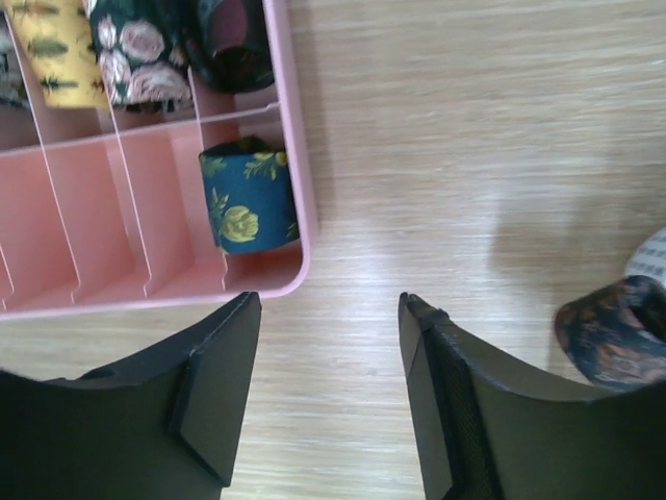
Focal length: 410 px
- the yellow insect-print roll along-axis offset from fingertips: 18.8 centimeters
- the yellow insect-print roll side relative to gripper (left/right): left
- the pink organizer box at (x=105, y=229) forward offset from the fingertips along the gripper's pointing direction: 15.0 centimeters
